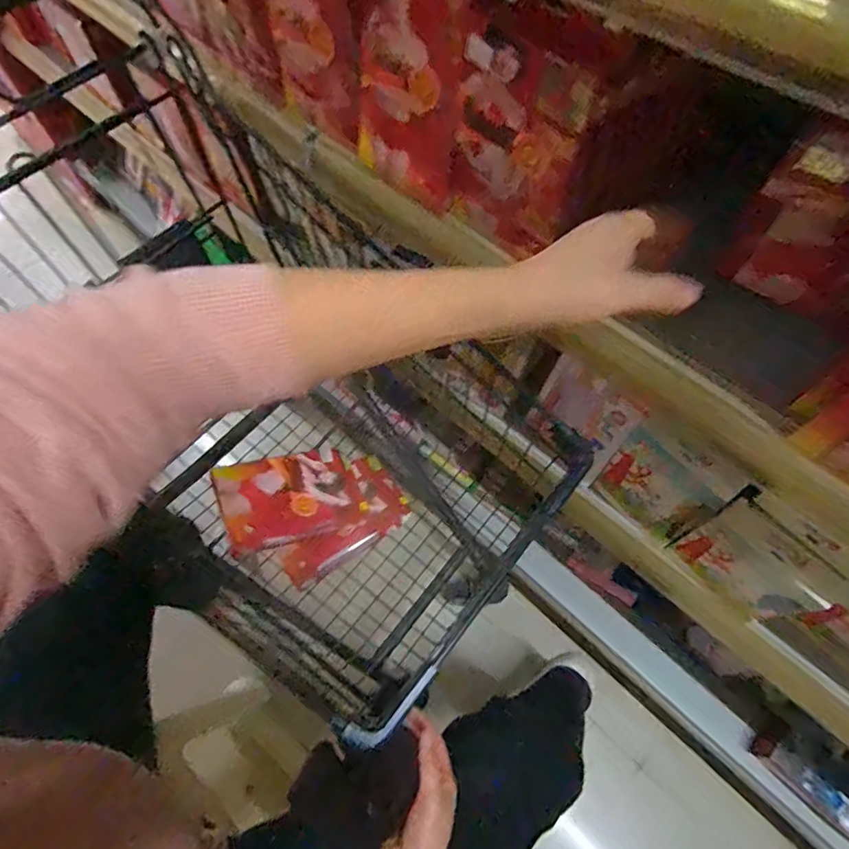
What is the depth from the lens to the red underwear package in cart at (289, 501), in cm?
68.3
